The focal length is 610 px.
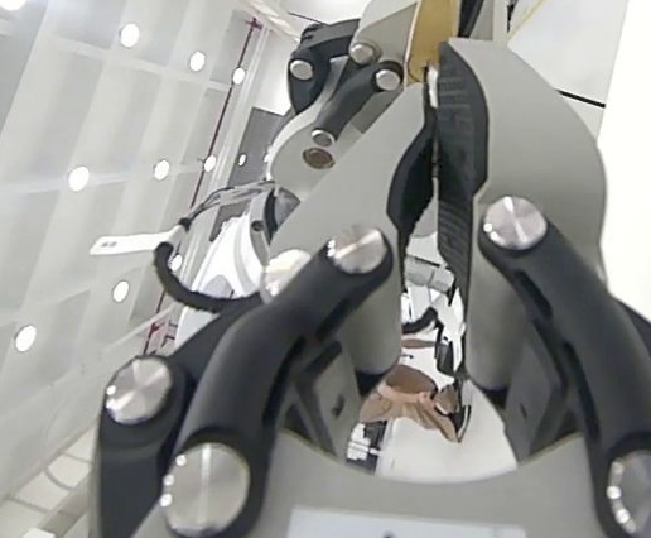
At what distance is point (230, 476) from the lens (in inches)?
2.80

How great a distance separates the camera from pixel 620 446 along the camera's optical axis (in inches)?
2.71

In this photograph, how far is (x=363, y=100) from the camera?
199 mm

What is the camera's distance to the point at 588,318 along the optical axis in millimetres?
74

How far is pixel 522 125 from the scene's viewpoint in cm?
9.2

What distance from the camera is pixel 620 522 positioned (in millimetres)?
65

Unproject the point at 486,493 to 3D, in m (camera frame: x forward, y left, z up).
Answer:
(0.071, -0.017, -0.023)

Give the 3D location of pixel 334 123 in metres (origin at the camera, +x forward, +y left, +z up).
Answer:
(0.207, -0.004, 0.049)

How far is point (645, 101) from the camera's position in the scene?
43.6 cm

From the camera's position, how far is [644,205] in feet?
1.360

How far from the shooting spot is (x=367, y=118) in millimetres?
204
